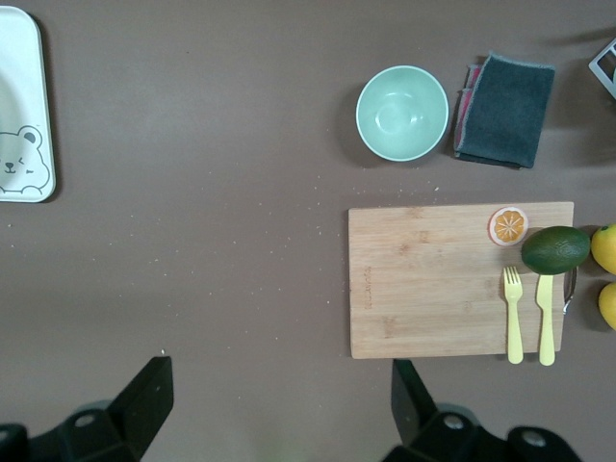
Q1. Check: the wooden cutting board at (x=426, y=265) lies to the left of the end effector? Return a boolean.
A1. false

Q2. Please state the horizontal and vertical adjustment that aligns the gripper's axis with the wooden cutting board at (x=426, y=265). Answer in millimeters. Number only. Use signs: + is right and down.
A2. (189, 35)

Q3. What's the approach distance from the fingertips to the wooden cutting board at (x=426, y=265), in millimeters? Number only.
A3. 392

